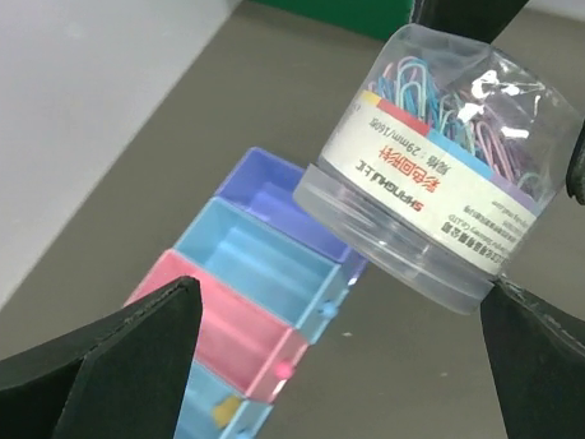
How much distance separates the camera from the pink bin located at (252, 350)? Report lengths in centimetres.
53.8
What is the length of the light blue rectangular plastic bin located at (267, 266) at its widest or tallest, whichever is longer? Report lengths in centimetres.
18.2
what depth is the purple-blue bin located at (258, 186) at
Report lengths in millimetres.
612
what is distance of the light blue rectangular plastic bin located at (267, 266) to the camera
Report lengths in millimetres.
578
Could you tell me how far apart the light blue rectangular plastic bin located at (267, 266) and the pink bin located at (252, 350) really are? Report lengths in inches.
3.8
